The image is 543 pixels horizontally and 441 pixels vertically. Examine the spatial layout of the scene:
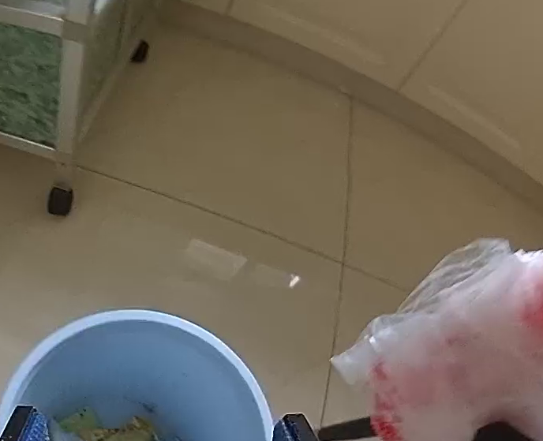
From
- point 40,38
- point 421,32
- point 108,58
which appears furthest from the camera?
point 421,32

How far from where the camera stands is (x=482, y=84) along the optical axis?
40.39 inches

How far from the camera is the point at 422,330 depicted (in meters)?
0.19

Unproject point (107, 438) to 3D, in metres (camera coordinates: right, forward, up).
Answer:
(-0.204, 0.574, -0.279)

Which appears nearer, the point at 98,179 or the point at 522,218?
the point at 98,179

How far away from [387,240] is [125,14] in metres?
0.62

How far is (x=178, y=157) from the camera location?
2.885 feet

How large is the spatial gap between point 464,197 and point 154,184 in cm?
72.1

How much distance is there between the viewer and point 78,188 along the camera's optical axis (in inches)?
30.83

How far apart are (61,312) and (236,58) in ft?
2.15

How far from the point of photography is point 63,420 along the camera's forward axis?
0.57 meters

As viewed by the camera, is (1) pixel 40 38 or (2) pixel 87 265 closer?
(1) pixel 40 38

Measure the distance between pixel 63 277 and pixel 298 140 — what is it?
0.53 m

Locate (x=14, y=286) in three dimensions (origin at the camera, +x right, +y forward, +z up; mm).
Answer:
(-381, 673, -93)

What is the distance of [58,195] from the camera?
72.4 cm

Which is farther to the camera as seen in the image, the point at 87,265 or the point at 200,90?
the point at 200,90

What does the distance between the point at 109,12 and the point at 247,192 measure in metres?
0.41

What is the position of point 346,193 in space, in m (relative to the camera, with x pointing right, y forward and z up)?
(0.148, 0.982, 0.054)

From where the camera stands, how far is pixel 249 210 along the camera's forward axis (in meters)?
0.88

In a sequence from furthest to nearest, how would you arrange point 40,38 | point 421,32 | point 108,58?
point 421,32
point 108,58
point 40,38

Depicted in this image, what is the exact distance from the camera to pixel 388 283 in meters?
0.92

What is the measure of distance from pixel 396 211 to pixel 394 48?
0.34 meters

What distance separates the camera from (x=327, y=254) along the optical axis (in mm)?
899
